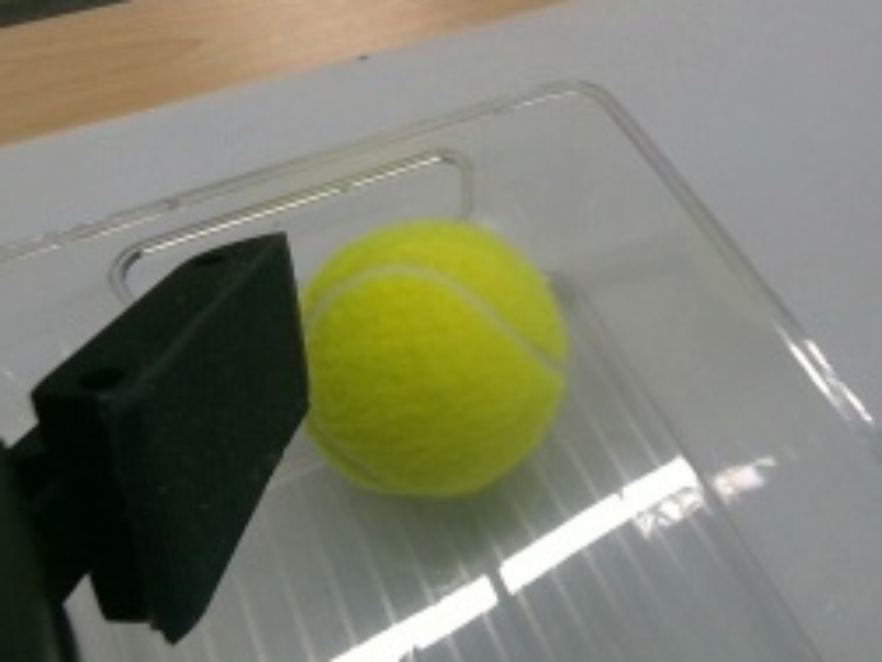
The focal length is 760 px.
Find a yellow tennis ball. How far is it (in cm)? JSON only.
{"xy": [432, 355], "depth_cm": 15.7}
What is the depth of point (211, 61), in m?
0.324
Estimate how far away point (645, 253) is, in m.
0.252
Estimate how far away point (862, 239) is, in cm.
26.6
